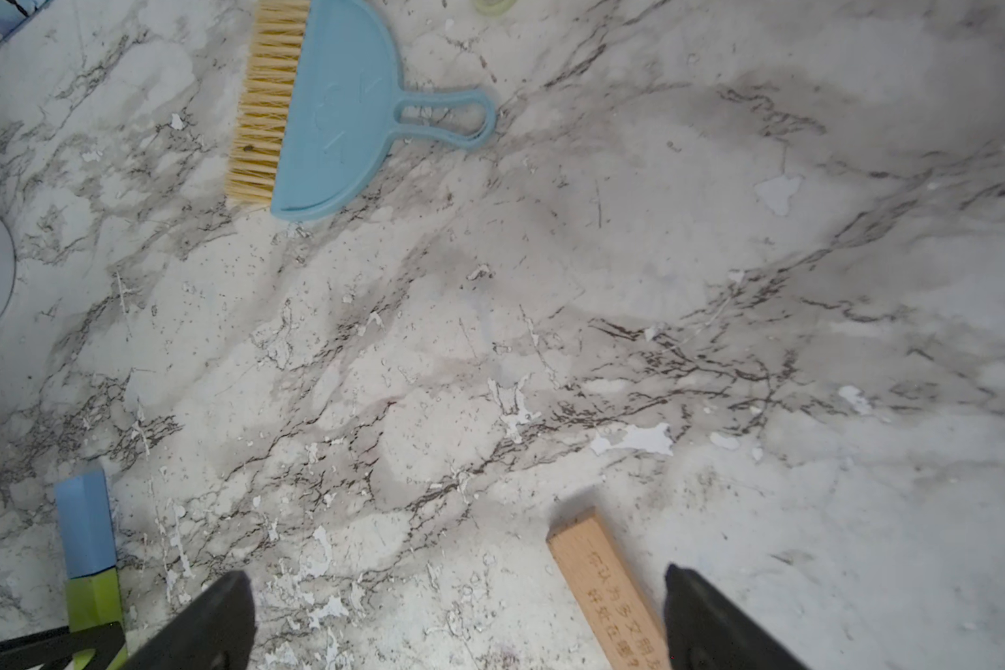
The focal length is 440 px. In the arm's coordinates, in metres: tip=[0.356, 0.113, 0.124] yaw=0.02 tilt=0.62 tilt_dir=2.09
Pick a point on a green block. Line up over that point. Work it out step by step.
Green block: at (92, 595)
Spot straight below the gripper: (529, 482)
Offset right in the picture ≈ -0.276 m
Offset up in the picture ≈ -0.085 m
Picture right, in the arm's axes = (cos(yaw), sin(yaw)) = (cos(0.02), sin(0.02)) = (1.000, 0.020)
Picture up, in the arm's axes = (-sin(yaw), cos(yaw)) = (-0.020, 1.000)
Move = offset right × picture right + offset up × picture up = -0.276 × (1.000, 0.020) + (-0.085) × (-0.020, 1.000) = (-0.274, -0.091) m
Goal = tip + move = (0.356, 0.113) + (-0.274, -0.091) = (0.082, 0.022) m
Length of the move = √((-0.274)² + (-0.091)²) = 0.289 m
Lined up to begin with (within 0.02 m)? 0.289 ≥ 0.02, so no
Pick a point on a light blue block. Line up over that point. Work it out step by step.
Light blue block: at (84, 516)
Spot straight below the gripper: (529, 482)
Offset right in the picture ≈ -0.286 m
Offset up in the picture ≈ -0.039 m
Picture right, in the arm's axes = (cos(yaw), sin(yaw)) = (cos(0.02), sin(0.02)) = (1.000, 0.020)
Picture up, in the arm's axes = (-sin(yaw), cos(yaw)) = (-0.020, 1.000)
Move = offset right × picture right + offset up × picture up = -0.286 × (1.000, 0.020) + (-0.039) × (-0.020, 1.000) = (-0.285, -0.045) m
Goal = tip + move = (0.356, 0.113) + (-0.285, -0.045) = (0.071, 0.068) m
Length of the move = √((-0.285)² + (-0.045)²) = 0.289 m
Lined up to begin with (within 0.02 m)? 0.289 ≥ 0.02, so no
